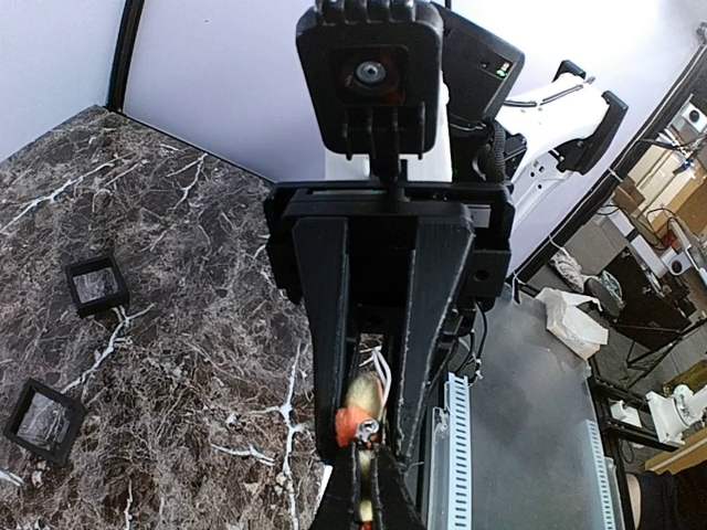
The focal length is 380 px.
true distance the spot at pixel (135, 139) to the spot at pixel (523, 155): 66.2cm
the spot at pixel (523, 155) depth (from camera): 26.2cm
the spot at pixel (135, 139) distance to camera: 61.7cm
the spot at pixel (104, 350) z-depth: 36.0cm
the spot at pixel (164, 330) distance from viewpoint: 41.6cm
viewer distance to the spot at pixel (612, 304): 242.3cm
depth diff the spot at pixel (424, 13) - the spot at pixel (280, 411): -34.1cm
